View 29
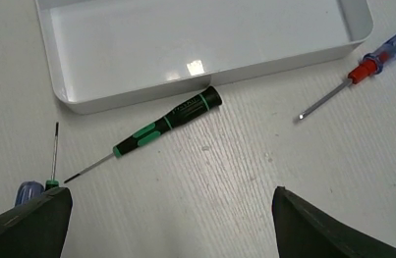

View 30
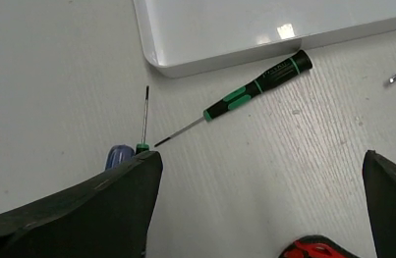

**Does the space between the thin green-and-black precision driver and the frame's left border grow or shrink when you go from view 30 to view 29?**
shrink

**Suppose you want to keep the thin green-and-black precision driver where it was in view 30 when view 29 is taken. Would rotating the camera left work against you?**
no

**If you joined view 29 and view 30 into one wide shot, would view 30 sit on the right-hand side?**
no

